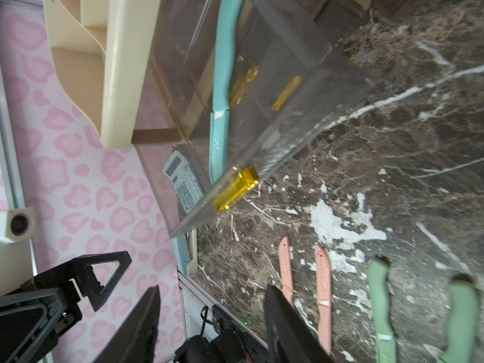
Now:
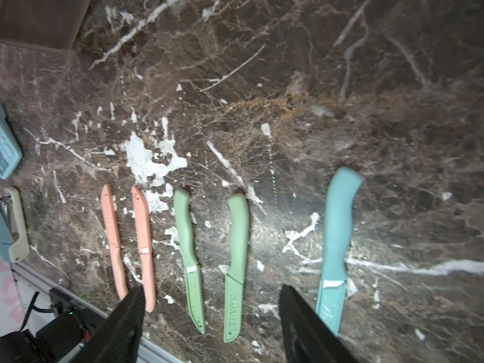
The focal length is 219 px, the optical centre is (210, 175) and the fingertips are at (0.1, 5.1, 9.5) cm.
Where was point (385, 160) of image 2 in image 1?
out of view
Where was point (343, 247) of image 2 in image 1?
out of view
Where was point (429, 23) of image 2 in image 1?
out of view
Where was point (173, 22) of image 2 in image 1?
[380, 119]
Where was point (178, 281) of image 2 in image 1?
[362, 343]
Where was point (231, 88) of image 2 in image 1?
[455, 180]
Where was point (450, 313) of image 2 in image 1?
out of view
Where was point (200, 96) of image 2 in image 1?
[410, 182]
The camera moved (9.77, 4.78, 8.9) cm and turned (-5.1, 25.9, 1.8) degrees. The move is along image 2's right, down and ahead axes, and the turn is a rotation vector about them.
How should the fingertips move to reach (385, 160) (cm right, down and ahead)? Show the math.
In image 1: out of view, so can't triangulate
Depth ≈ 15.0 cm
Right of the camera = (x − centre x) × depth / focal length = (385 − 210) × 15.0 / 219 = 12.0 cm
Down from the camera = (y − centre y) × depth / focal length = (160 − 175) × 15.0 / 219 = -1.0 cm
Offset = (right, down, depth) − fingertips = (12.0, -1.0, 15.0) − (0.1, 5.1, 9.5) = (11.9, -6.1, 5.5) cm
Between the fingers? no
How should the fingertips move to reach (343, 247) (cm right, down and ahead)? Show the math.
In image 1: out of view, so can't triangulate
Depth ≈ 16.8 cm
Right of the camera ≈ 10.2 cm
Down from the camera ≈ 5.2 cm
Offset = (right, down, depth) − fingertips = (10.2, 5.2, 16.8) − (0.1, 5.1, 9.5) = (10.1, 0.1, 7.3) cm
Between the fingers? no
